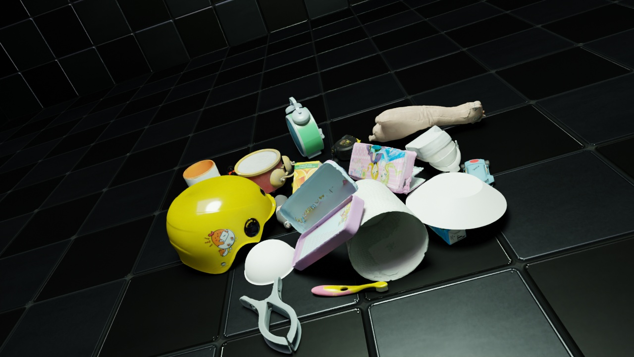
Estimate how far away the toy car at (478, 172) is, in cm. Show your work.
Edge pixels: (460, 165), (494, 182)
Physical size ≈ 7.6 cm
Size in pixels = √((494 - 460)² + (182 - 165)²) = 38 px
Focal length ≈ 450 px
Distance = focal length × physical size / size in pixels = 450 × 7.6 / 38 = 90.0 cm
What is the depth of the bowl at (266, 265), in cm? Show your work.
Edge pixels: (244, 264), (293, 264)
Physical size ≈ 9.4 cm
Size in pixels = 293 - 244 = 49 px
Distance = focal length × physical size / size in pixels = 450 × 9.4 / 49 = 86.3 cm
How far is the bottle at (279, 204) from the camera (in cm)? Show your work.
Edge pixels: (280, 194), (285, 228)
Physical size ≈ 7.5 cm
Size in pixels = √((285 - 280)² + (228 - 194)²) = 34 px
Distance = focal length × physical size / size in pixels = 450 × 7.5 / 34 = 99.3 cm
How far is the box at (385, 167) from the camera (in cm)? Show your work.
Edge pixels: (349, 166), (423, 180)
Physical size ≈ 16.0 cm
Size in pixels = √((423 - 349)² + (180 - 166)²) = 75 px
Distance = focal length × physical size / size in pixels = 450 × 16.0 / 75 = 96.0 cm
